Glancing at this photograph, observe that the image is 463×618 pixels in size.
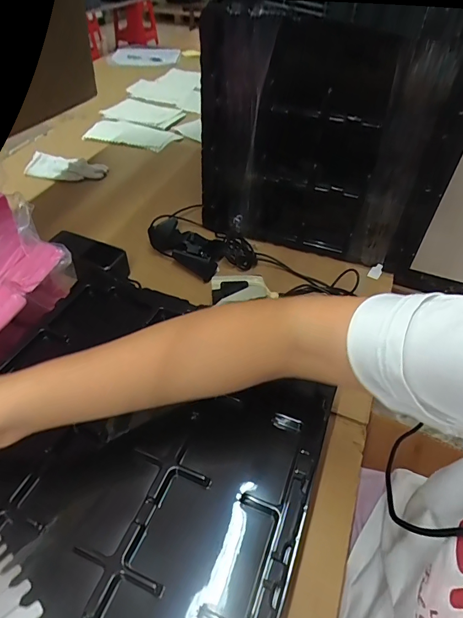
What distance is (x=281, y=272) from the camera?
0.663m

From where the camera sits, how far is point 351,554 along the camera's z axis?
47.4 centimetres

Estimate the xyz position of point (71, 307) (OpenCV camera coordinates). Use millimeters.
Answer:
(-196, -2, 478)

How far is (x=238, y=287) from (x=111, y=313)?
18.4cm

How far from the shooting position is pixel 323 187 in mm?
613

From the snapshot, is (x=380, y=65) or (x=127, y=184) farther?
(x=127, y=184)

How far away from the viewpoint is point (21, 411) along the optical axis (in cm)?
28.2

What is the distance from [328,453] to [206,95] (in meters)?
0.521

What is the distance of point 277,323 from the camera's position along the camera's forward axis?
32.2 centimetres

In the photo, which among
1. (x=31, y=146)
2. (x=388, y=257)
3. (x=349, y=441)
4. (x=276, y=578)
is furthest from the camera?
(x=31, y=146)

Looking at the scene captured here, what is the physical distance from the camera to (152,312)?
0.463 meters

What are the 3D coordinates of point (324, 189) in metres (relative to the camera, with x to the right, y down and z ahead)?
(0.147, -0.189, 0.617)

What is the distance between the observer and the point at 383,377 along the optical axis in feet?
0.885

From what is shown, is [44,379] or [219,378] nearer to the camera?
[44,379]

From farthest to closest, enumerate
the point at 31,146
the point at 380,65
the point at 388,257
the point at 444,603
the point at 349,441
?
the point at 31,146, the point at 388,257, the point at 380,65, the point at 349,441, the point at 444,603

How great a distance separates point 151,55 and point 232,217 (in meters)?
1.152

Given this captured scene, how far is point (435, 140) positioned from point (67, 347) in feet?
1.717

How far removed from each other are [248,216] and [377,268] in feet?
0.784

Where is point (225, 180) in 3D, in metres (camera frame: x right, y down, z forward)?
(-0.010, -0.217, 0.661)

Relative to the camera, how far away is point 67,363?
0.974ft

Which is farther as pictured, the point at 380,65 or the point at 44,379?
the point at 380,65

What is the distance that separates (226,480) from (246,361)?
0.160 metres

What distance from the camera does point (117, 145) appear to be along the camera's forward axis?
0.943m
